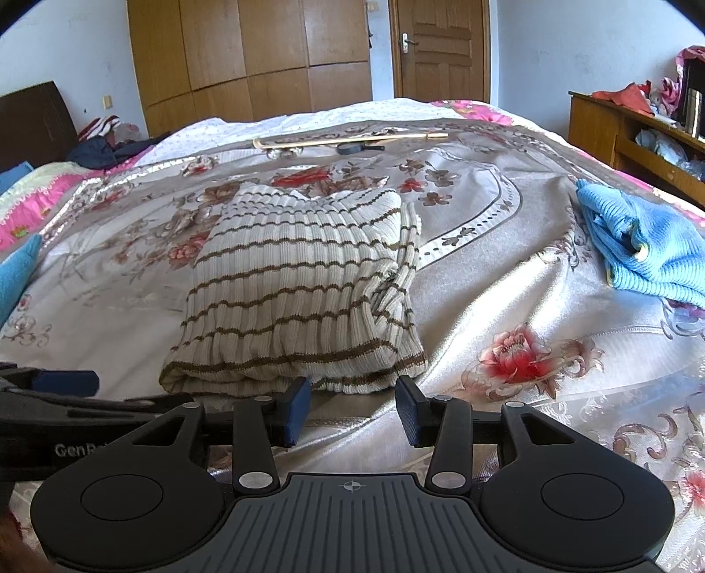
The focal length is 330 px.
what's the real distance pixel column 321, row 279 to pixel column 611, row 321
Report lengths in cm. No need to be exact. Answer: Somewhere around 23 cm.
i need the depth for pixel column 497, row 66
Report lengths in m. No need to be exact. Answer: I'd say 2.24 m.
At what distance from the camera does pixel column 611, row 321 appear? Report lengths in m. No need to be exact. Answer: I'd say 0.20 m.
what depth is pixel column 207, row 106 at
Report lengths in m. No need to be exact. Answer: That's 1.86 m.
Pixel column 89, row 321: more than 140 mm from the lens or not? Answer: Yes
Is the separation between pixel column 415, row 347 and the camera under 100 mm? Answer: No
